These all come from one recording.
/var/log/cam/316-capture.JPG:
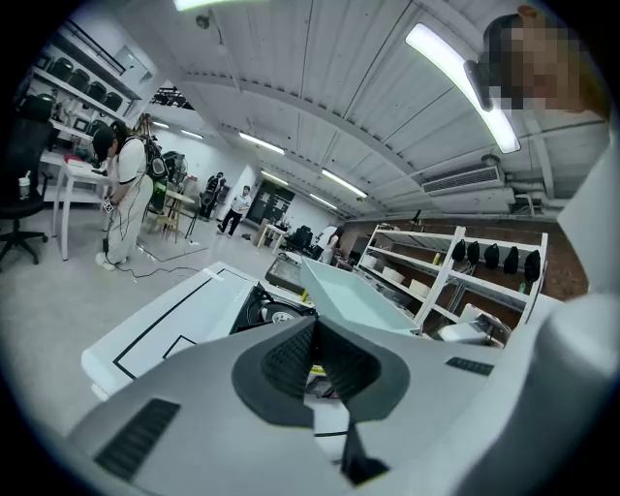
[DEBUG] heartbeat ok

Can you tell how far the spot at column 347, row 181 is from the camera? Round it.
3.2 metres
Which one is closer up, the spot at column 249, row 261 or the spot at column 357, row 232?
the spot at column 249, row 261
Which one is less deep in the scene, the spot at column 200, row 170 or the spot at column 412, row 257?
the spot at column 412, row 257
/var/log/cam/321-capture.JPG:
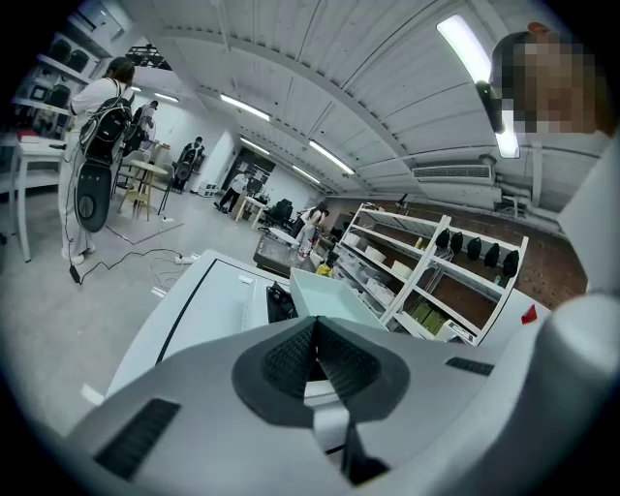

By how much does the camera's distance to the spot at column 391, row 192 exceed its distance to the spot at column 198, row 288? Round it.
3.4 metres
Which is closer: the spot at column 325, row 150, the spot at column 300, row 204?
the spot at column 325, row 150
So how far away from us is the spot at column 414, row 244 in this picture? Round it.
2.4 metres
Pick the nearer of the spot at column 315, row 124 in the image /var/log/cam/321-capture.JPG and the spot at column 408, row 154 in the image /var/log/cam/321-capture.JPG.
the spot at column 408, row 154 in the image /var/log/cam/321-capture.JPG
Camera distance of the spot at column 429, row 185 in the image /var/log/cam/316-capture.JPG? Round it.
1.9 metres
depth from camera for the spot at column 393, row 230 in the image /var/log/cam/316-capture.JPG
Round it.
2.8 metres
